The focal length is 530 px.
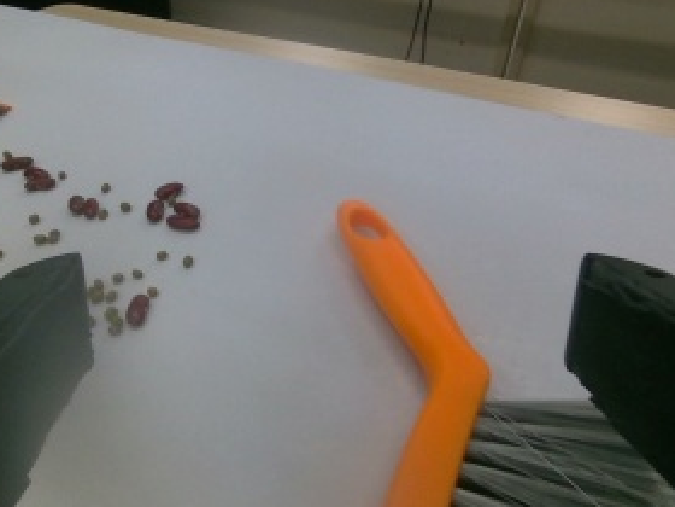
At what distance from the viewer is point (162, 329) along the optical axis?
20.1 centimetres

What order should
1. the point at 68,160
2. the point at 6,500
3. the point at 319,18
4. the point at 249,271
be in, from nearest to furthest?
the point at 6,500, the point at 249,271, the point at 68,160, the point at 319,18

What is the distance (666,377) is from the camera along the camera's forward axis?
7.7cm

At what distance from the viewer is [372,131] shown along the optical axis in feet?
1.108

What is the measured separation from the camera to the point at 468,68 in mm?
1416

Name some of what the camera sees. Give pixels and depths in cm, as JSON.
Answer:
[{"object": "brush", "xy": [415, 312], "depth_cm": 20.2}]

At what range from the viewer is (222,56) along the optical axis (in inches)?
16.86

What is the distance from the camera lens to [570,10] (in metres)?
1.284

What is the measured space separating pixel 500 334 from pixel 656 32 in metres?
1.329

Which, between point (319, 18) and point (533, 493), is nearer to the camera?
point (533, 493)

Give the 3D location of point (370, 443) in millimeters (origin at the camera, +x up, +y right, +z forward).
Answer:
(-61, 10, 173)

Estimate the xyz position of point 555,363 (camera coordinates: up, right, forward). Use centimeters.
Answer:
(-4.1, 8.0, 20.5)

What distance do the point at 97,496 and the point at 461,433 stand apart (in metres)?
0.111

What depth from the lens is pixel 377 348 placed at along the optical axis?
203 mm

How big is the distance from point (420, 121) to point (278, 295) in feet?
0.611

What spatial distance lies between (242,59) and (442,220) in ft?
0.823

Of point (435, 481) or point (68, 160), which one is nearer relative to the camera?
point (435, 481)

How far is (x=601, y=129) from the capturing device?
1.164ft
